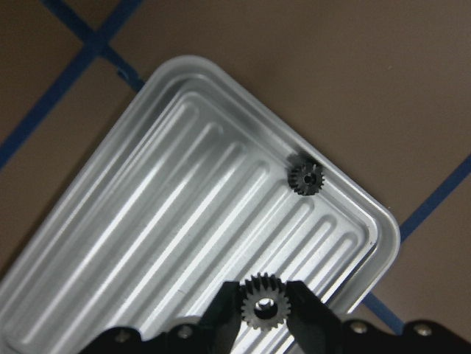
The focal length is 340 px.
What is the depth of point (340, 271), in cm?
24.2
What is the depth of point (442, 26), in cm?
22.4
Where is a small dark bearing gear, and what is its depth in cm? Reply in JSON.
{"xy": [306, 178], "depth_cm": 22.7}
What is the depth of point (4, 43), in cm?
21.5
